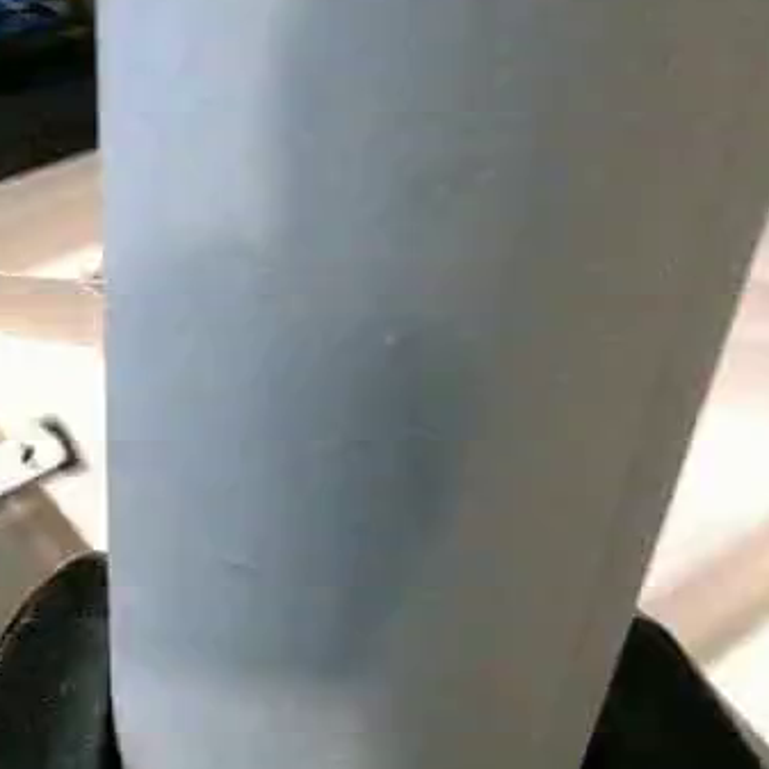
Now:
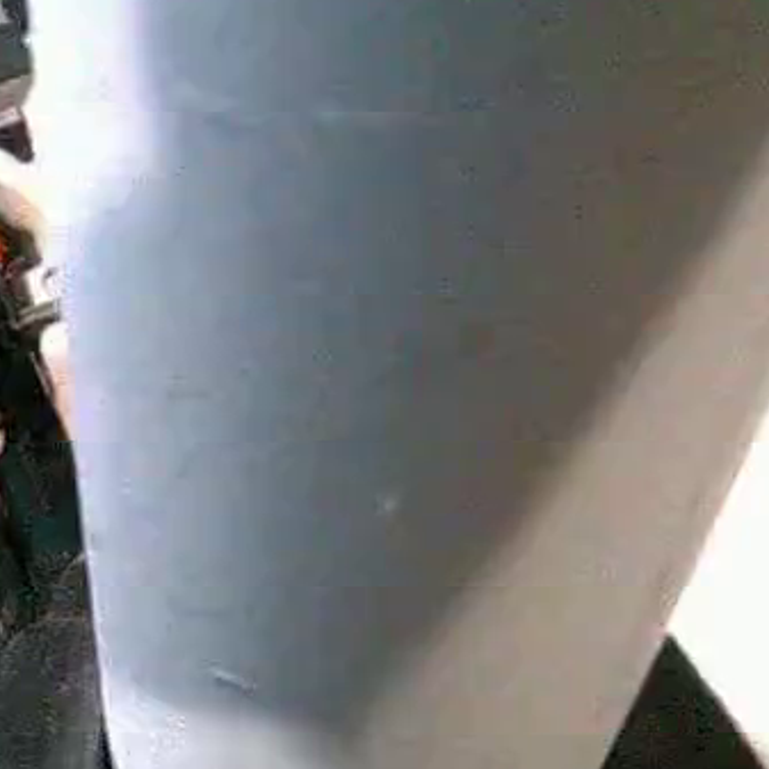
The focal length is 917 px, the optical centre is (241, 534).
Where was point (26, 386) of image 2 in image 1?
out of view
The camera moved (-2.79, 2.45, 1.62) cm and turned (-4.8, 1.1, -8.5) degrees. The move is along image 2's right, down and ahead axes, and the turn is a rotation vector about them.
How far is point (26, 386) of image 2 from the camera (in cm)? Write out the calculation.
Same point in image 1: out of view, so can't triangulate
Depth ≈ 21.8 cm
